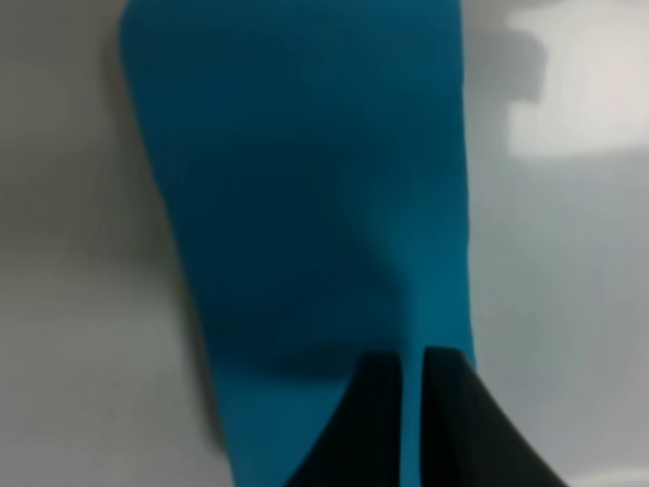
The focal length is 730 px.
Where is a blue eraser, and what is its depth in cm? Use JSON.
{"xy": [303, 165], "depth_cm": 12.1}
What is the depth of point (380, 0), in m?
0.111
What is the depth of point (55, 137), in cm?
11.8
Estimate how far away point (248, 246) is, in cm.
12.7
